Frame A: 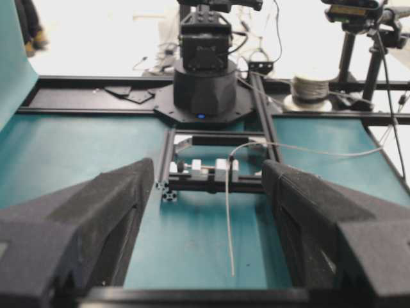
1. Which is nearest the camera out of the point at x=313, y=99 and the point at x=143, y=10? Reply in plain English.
Looking at the point at x=313, y=99 and the point at x=143, y=10, the camera sits closer to the point at x=313, y=99.
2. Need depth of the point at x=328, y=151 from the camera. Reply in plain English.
The picture puts the point at x=328, y=151 at a depth of 0.687 m.
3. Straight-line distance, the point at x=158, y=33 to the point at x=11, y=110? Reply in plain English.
The real-world distance between the point at x=158, y=33 and the point at x=11, y=110 is approximately 1.996 m.
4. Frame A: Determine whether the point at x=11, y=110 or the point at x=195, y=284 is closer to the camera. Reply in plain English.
Of the two, the point at x=11, y=110 and the point at x=195, y=284, the one nearest the camera is the point at x=195, y=284.
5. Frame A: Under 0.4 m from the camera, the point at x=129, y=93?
no
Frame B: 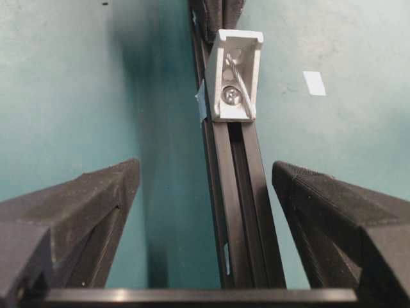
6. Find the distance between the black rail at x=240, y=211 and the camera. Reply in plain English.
Looking through the camera, the black rail at x=240, y=211 is about 0.157 m away.
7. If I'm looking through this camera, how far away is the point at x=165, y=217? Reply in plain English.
The point at x=165, y=217 is at a depth of 0.188 m.
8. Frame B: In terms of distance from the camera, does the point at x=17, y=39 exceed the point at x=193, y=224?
yes
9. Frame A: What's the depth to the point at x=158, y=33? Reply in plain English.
The point at x=158, y=33 sits 2.618 m from the camera.
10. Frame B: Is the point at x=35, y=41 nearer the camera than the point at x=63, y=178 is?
no
